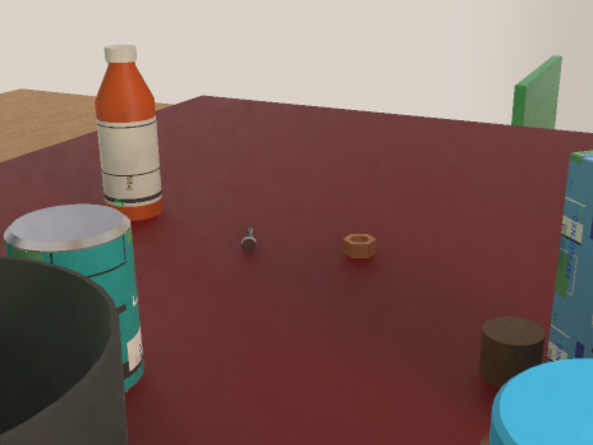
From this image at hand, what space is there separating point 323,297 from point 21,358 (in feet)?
0.860

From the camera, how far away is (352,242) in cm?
71.0

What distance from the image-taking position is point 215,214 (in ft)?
2.704

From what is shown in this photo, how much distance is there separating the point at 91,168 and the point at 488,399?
2.098 ft

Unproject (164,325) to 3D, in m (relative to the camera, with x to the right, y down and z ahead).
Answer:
(-0.098, 0.076, 0.596)

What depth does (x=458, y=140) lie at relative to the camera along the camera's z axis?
1.096 meters

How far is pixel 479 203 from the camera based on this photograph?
2.771 ft

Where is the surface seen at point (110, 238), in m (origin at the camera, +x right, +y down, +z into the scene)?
(-0.109, 0.009, 0.469)

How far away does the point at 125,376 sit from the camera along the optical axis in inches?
19.74

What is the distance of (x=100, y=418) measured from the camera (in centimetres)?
32.0

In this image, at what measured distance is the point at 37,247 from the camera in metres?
0.456

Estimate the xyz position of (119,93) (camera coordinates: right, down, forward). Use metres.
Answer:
(-0.169, -0.123, 0.769)

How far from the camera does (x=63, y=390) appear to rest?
43.5cm

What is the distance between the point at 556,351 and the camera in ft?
1.437
